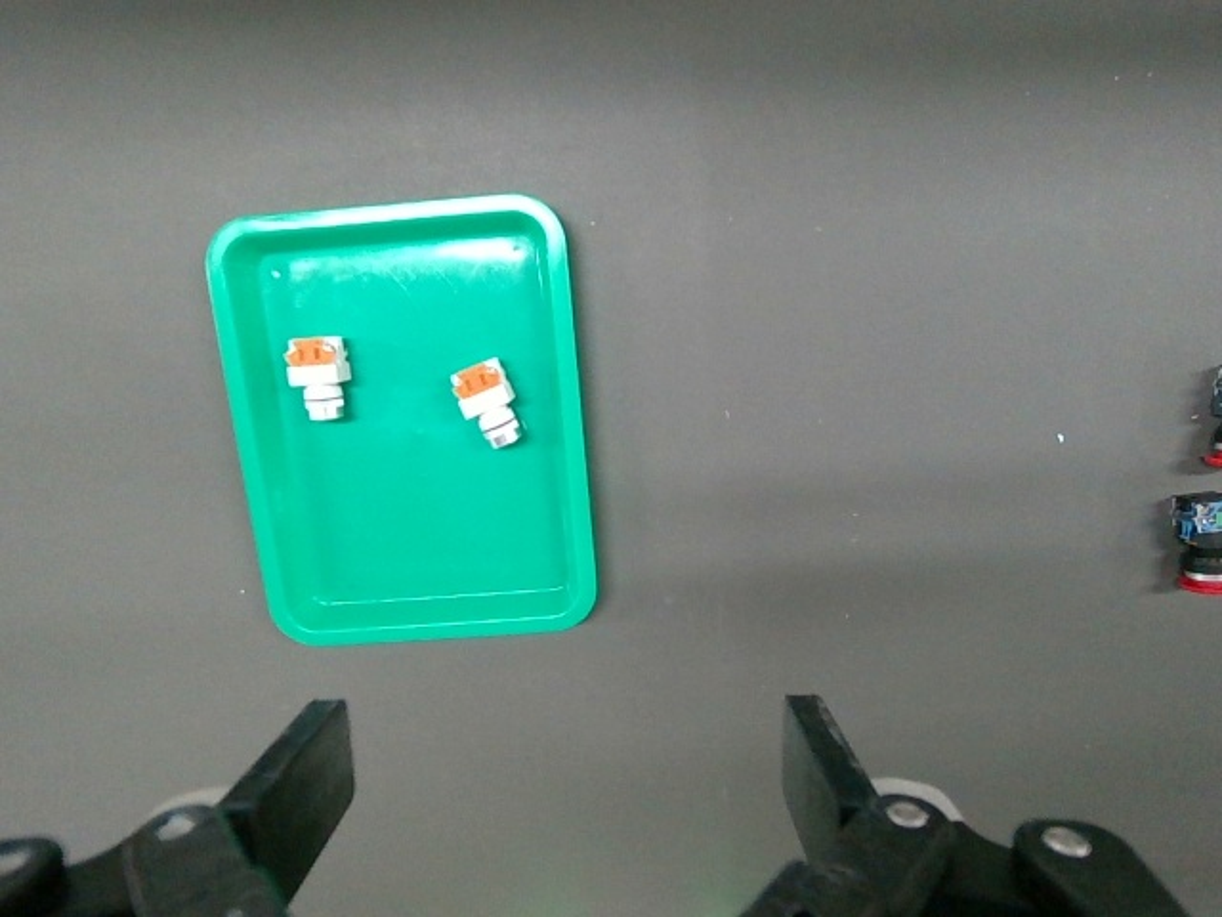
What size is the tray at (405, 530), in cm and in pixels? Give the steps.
Physical span ≈ 33.2 cm
Opposite edges: (382, 207), (420, 639)
Span in the image = √((420 − 382)² + (639 − 207)²) = 434 px
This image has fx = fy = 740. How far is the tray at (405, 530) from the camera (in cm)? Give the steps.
Depth = focal length × physical span ÷ span in the image = 740 × 33.2 ÷ 434 = 56.6 cm
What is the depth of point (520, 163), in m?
0.542
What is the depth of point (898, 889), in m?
0.087
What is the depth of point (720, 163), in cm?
53.9
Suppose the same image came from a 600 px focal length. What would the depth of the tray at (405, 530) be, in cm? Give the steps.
Depth = focal length × physical span ÷ span in the image = 600 × 33.2 ÷ 434 = 45.9 cm
